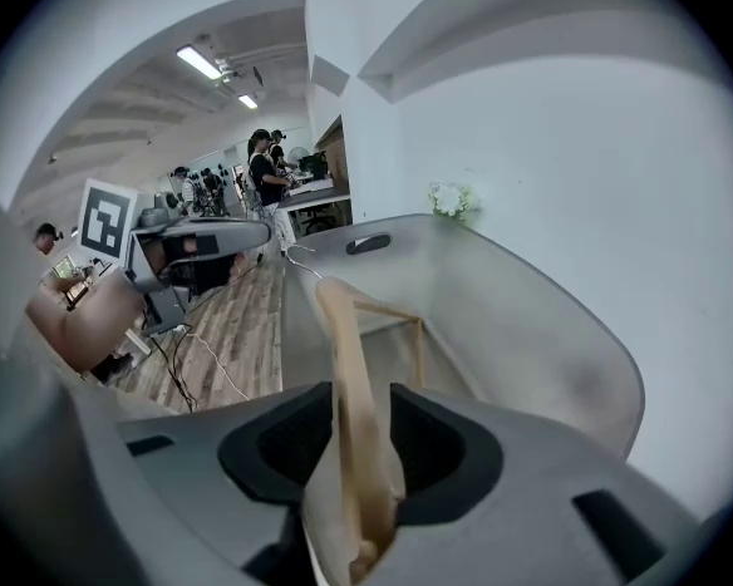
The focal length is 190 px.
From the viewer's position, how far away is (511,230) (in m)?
0.403

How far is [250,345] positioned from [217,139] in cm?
647.1

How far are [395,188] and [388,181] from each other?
2.41 inches

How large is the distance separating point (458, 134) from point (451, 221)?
1.402 feet

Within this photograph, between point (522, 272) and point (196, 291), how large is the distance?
1.276ft

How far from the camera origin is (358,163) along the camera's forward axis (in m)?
0.900

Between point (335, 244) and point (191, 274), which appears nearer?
point (191, 274)

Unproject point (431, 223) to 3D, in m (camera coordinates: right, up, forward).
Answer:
(0.111, 0.118, 0.306)

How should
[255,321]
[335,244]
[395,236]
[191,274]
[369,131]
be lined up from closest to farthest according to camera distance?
1. [191,274]
2. [335,244]
3. [395,236]
4. [369,131]
5. [255,321]

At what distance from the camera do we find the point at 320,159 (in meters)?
2.389

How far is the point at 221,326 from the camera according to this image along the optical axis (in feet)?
4.685

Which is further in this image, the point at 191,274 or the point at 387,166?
the point at 387,166

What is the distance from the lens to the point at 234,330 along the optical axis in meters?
1.395

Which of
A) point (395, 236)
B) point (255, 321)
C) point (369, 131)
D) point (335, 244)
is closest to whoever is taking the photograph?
point (335, 244)

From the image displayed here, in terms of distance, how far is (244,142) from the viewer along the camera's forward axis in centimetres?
405.4

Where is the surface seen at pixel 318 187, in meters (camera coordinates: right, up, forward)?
(-0.519, 1.151, 1.864)

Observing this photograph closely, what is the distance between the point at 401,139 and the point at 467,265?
2.777 ft

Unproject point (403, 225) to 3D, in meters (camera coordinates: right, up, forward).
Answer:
(0.064, 0.117, 0.313)

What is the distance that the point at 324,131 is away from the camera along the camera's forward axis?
212.9cm

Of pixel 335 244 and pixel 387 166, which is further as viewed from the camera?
pixel 387 166

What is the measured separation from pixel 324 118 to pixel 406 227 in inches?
110.23

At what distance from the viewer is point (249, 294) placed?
177.1 centimetres

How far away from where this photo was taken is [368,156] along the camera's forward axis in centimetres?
85.0
